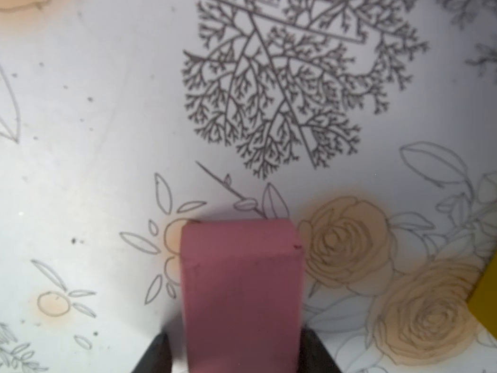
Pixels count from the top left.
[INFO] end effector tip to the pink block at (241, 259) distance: 3.9 centimetres
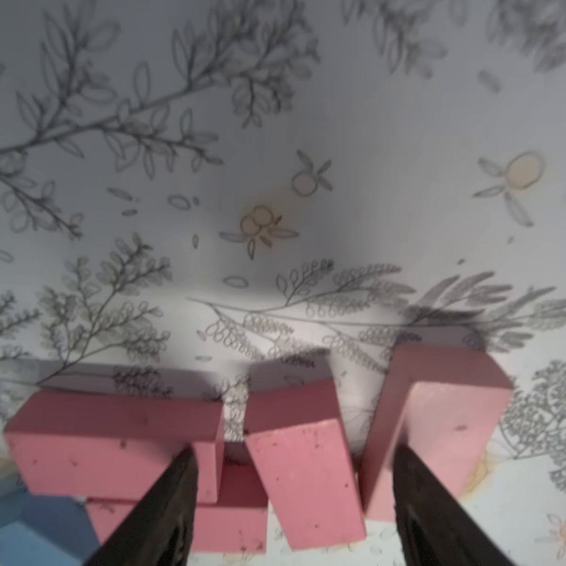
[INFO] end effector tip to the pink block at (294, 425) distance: 1.3 centimetres
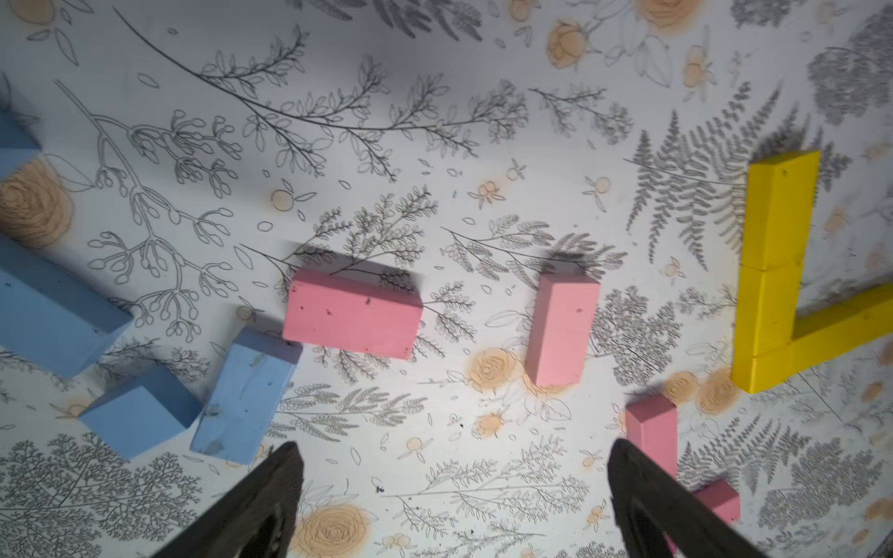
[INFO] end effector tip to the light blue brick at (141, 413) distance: 14.7 centimetres
